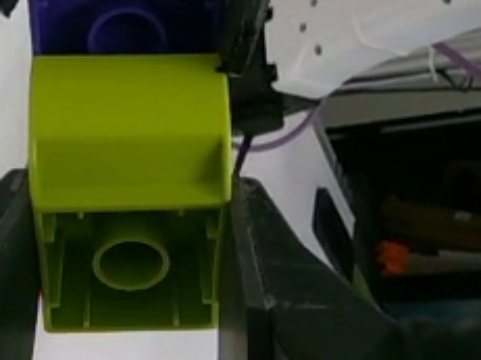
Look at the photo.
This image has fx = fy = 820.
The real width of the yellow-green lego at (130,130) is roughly 3 centimetres.
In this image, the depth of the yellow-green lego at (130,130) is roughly 13 centimetres.
